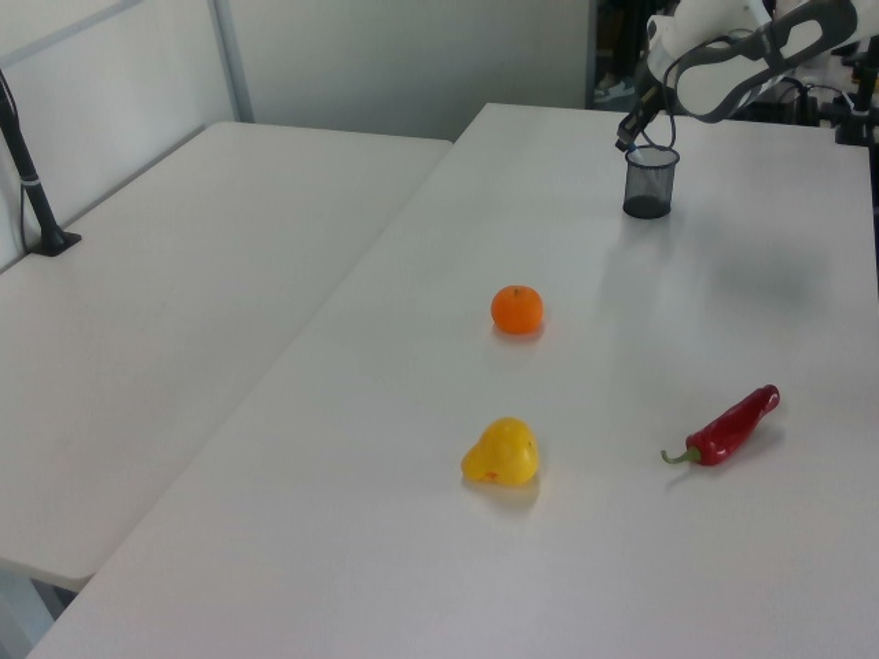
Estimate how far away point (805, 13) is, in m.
0.99
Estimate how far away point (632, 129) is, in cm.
133.1
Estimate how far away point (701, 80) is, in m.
1.10
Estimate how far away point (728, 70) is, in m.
1.08
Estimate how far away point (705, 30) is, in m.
1.16
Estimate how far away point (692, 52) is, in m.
1.20
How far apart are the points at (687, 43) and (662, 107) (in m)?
0.13
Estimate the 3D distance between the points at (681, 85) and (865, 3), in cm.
24.1
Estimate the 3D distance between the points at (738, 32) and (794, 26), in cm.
15.3
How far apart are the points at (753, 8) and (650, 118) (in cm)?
25.5
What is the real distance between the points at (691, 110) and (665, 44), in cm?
14.5
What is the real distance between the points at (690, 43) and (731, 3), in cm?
8.2
